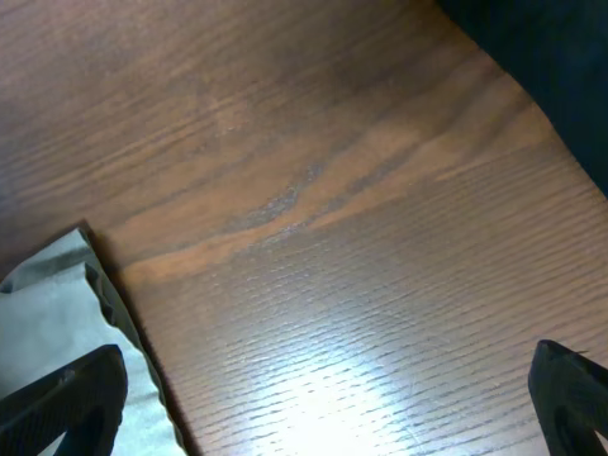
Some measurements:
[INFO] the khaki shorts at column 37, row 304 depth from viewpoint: 26.7 centimetres
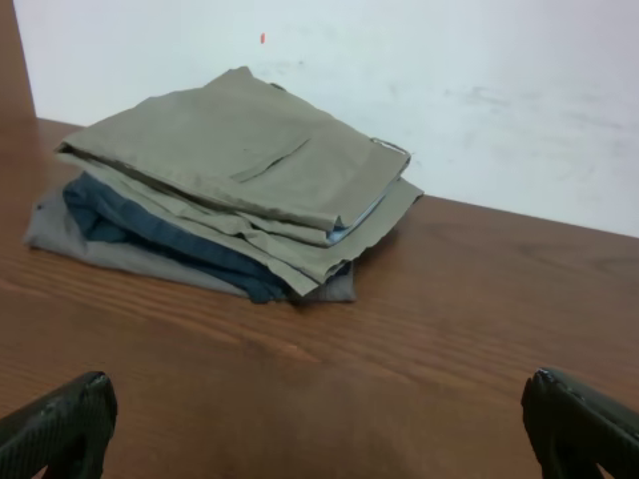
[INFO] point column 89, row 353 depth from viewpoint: 30.1 centimetres
